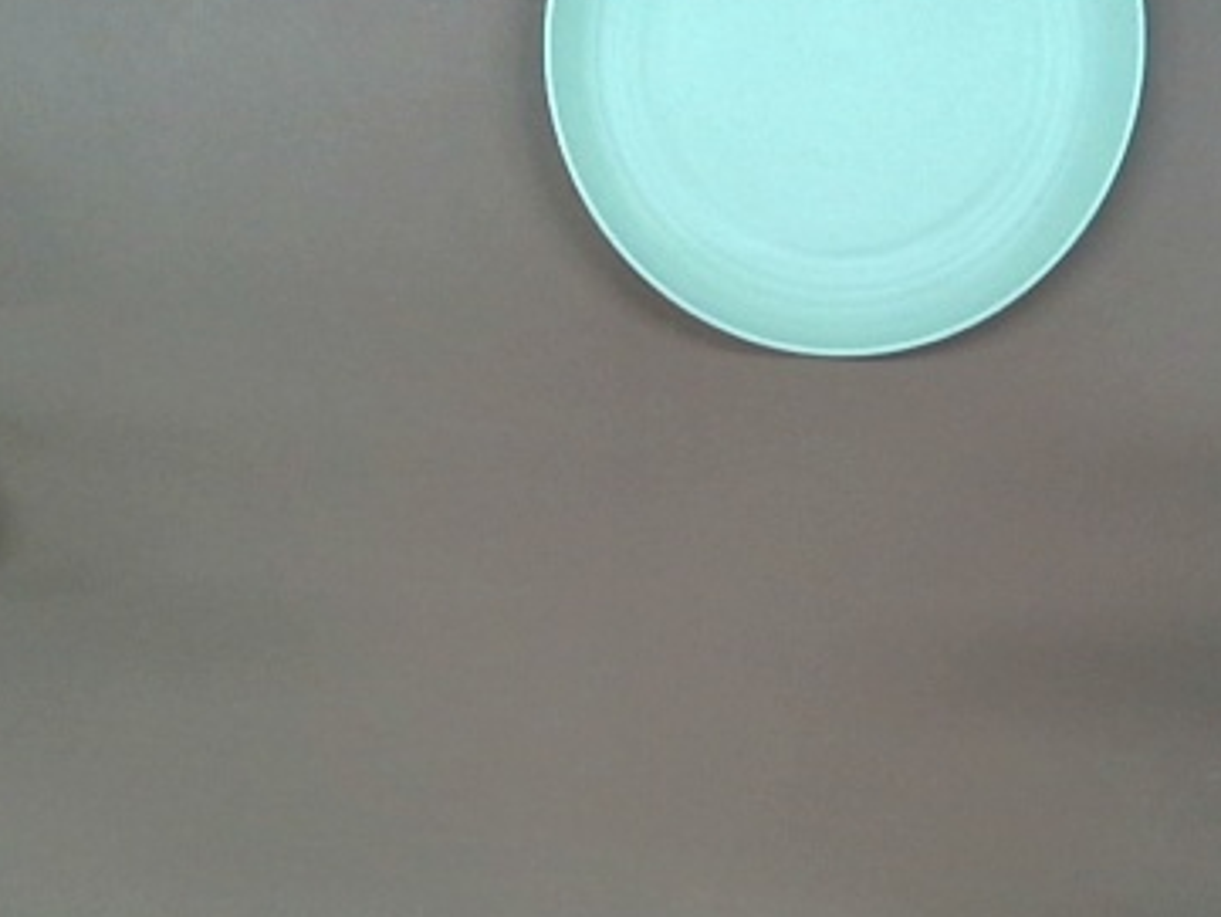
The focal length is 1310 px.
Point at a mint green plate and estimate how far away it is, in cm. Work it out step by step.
Location: (847, 35)
Endpoints: (546, 40), (1144, 40)
Apparent size = 1144 − 546 = 598 px
Actual size ≈ 22.6 cm
Distance = focal length × actual size ÷ apparent size = 1310 × 22.6 ÷ 598 = 49.5 cm
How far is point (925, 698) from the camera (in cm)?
58.9
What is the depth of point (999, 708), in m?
0.590
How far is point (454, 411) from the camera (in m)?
0.557
